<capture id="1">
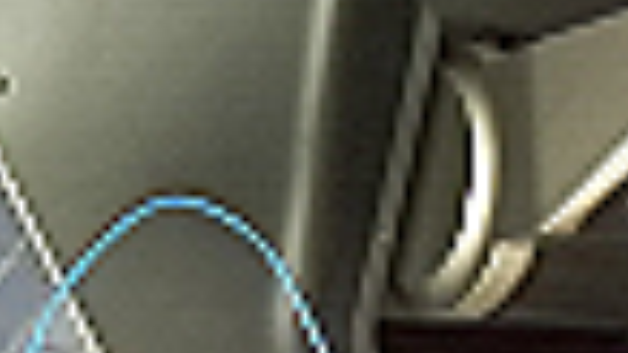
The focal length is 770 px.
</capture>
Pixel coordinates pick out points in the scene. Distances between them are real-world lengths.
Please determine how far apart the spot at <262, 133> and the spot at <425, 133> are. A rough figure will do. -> 3 in
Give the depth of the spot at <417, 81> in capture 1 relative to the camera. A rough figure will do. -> 13 in
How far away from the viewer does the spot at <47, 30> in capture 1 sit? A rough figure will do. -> 13 in
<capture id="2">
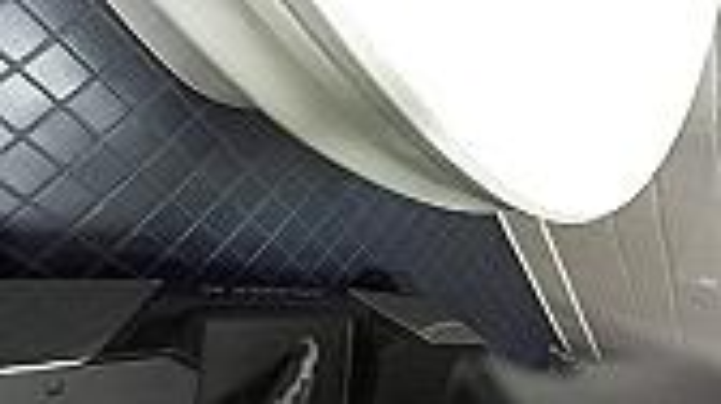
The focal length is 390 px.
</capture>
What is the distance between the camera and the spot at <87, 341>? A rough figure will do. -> 11 in
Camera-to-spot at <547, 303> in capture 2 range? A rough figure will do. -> 48 in
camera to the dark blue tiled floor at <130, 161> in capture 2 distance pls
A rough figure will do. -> 20 in
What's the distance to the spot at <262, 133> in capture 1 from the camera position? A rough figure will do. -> 14 in
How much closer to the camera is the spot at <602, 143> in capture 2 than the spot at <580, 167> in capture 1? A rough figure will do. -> 2 in
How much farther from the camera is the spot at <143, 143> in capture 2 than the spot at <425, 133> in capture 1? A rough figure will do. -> 6 in
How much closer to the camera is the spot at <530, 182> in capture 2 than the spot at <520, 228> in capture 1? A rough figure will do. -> 5 in
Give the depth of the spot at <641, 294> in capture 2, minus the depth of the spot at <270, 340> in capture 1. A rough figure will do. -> 20 in
